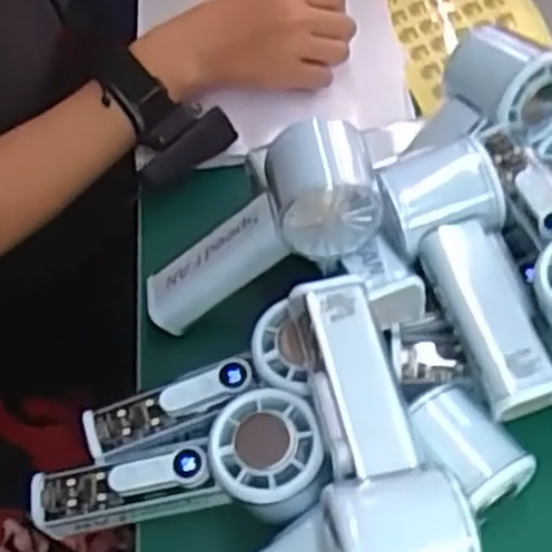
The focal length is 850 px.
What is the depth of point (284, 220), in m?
0.449
